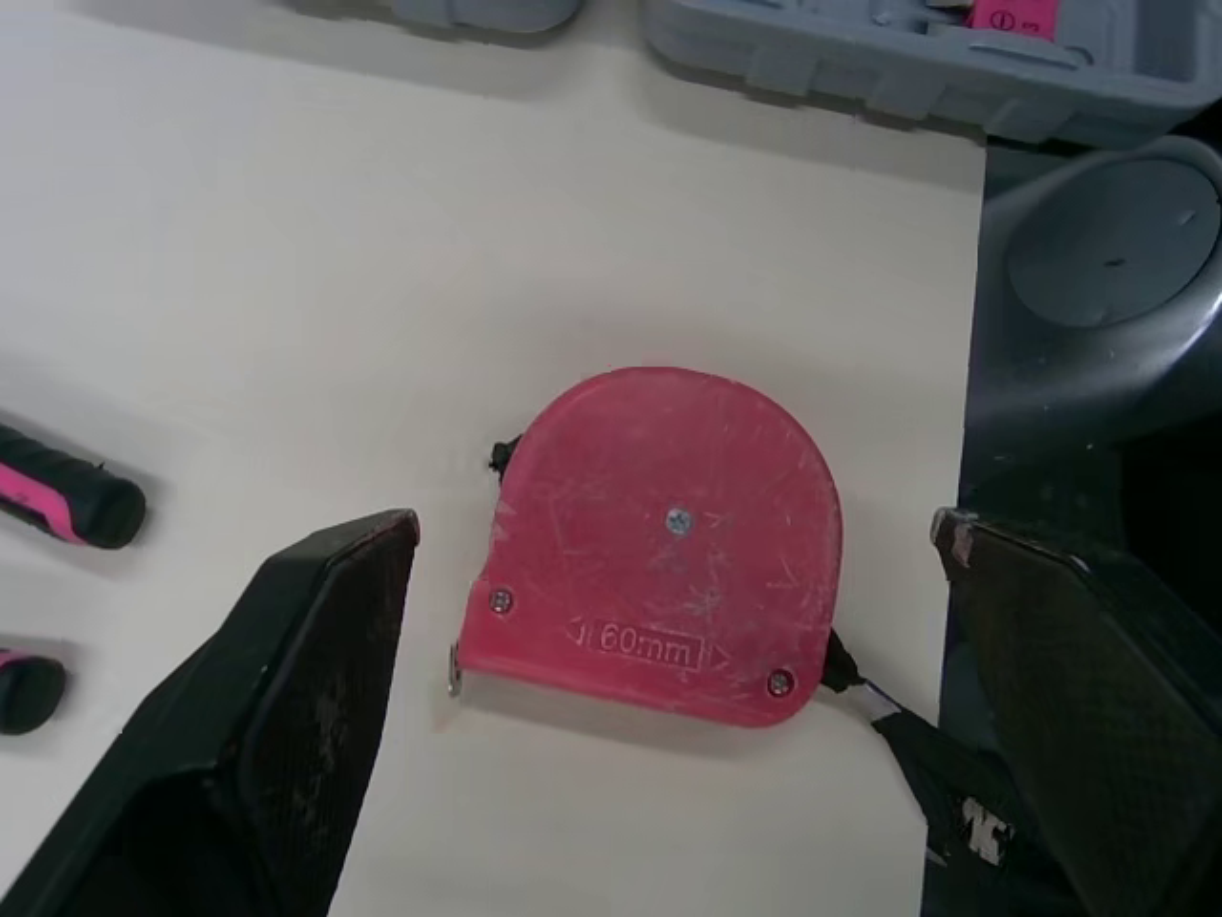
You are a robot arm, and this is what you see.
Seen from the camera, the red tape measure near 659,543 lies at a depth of 0.124 metres.
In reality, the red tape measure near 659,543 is 0.058 metres wide.
